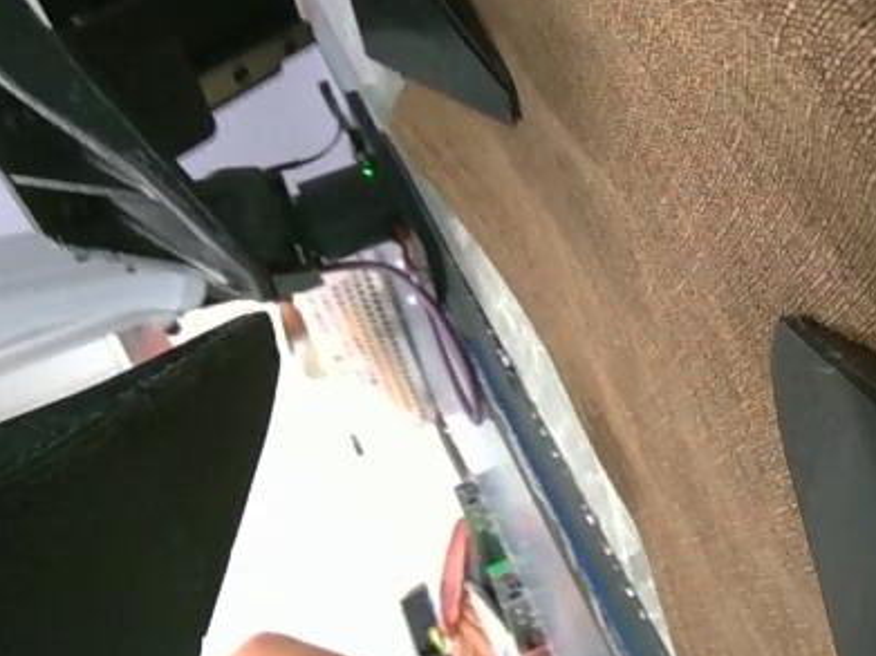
<question>left or right for the brown cloth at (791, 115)</question>
<answer>right</answer>
